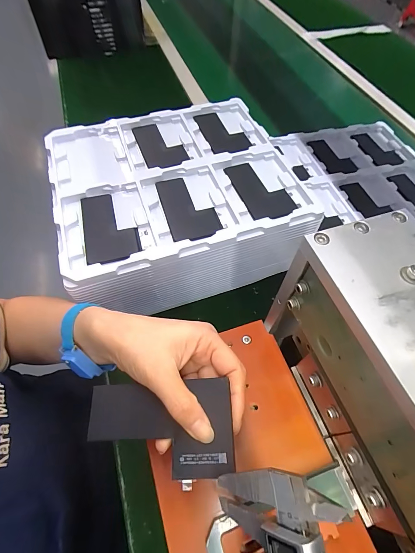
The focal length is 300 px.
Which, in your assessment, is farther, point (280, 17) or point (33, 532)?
point (280, 17)

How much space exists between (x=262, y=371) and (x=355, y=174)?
44.0cm

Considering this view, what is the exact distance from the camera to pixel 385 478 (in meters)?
0.180

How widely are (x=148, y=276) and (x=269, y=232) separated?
6.04 inches

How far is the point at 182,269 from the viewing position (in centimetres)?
35.6

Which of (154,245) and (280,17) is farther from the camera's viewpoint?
(280,17)

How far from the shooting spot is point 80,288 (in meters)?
0.320

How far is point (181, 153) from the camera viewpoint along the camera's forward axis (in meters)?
0.432

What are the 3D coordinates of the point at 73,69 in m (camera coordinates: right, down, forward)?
(-0.411, -0.633, 0.903)

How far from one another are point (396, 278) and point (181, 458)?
0.180 m

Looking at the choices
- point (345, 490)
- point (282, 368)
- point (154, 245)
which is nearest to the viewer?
point (345, 490)

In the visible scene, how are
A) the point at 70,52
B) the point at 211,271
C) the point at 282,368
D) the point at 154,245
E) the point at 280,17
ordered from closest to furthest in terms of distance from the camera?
the point at 282,368
the point at 154,245
the point at 211,271
the point at 70,52
the point at 280,17

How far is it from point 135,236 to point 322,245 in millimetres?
232

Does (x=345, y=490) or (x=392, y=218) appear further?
(x=345, y=490)

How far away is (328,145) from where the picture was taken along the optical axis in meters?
0.608

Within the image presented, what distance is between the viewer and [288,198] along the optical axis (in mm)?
394

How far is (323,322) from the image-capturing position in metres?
0.201

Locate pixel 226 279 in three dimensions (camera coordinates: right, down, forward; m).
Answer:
(0.026, 0.005, 0.415)

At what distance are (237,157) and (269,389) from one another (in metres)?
0.312

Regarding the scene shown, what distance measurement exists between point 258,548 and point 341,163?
0.589 m

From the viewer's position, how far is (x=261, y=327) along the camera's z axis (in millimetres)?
297

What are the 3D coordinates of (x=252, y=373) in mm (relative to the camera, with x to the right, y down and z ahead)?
(42, 90, 274)

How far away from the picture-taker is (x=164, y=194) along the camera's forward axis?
1.288ft
